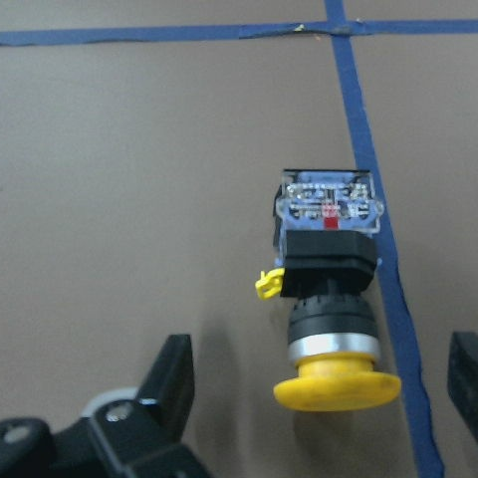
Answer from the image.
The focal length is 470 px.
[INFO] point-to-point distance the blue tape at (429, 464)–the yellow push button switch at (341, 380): 2 inches
